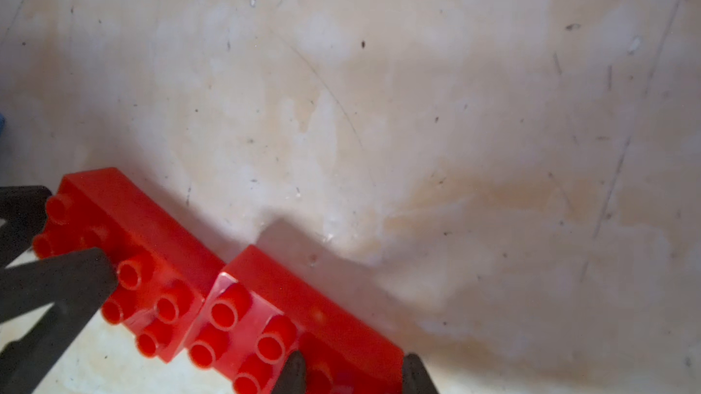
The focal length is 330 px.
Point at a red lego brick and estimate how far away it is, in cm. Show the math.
Location: (100, 213)
Edges: (54, 195), (194, 318)
Size in pixels = sqrt((194 - 54)**2 + (318 - 195)**2) = 186 px
Physical size ~ 6.0 cm
Distance = focal length * physical size / size in pixels = 330 * 6.0 / 186 = 10.6 cm
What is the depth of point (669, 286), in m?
0.092
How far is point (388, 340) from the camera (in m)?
0.113
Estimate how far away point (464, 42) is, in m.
0.094
